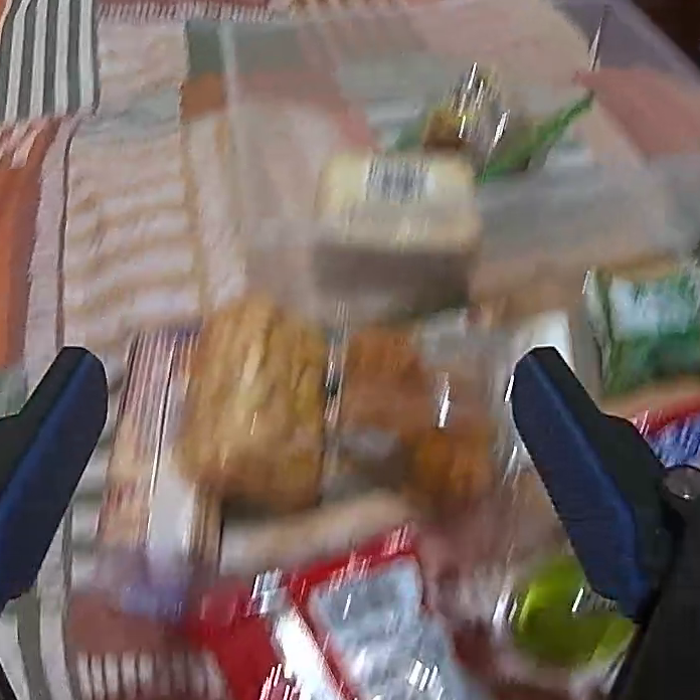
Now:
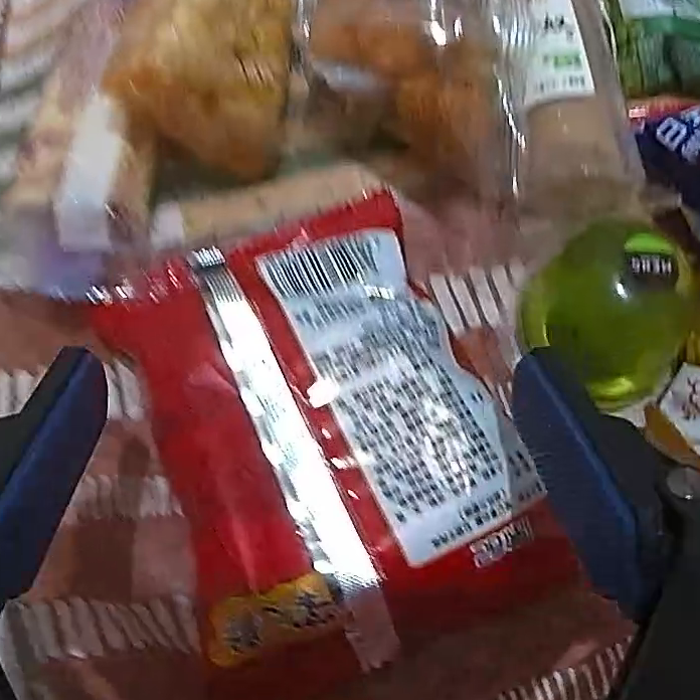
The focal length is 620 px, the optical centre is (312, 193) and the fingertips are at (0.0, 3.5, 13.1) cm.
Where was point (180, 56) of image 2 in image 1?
[242, 454]
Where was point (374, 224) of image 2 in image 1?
[398, 561]
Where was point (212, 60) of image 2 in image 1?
[266, 450]
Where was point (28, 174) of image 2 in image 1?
[116, 518]
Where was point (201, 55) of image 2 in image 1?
[258, 448]
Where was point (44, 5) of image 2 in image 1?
[96, 307]
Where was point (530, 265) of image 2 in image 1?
[516, 586]
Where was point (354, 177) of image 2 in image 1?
[380, 509]
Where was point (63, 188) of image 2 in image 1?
[149, 533]
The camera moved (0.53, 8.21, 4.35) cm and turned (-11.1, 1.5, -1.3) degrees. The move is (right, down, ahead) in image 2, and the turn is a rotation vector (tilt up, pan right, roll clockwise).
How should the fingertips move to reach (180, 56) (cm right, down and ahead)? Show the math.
Match in image 1: (242, 454)
Lens distortion: too large to triangulate
Depth by eye: about 16.2 cm
Right of the camera: about -3.6 cm
Down from the camera: about -3.7 cm
From the fingertips = (right, down, depth) - fingertips = (-3.6, -3.7, 16.2) - (0.0, 3.5, 13.1) = (-3.6, -7.2, 3.1) cm
Is that point where the fingertips would close? no
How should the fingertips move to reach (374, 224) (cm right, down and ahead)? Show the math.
Match in image 1: (398, 561)
Lens distortion: too large to triangulate
Depth by eye: about 16.5 cm
Right of the camera = (x - centre x) * depth / focal length = (374 - 312) * 16.5 / 620 = 1.6 cm
Down from the camera = (y - centre y) * depth / focal length = (224 - 193) * 16.5 / 620 = 0.8 cm
From the fingertips = (right, down, depth) - fingertips = (1.6, 0.8, 16.5) - (0.0, 3.5, 13.1) = (1.6, -2.7, 3.4) cm
Is that point where the fingertips would close? no
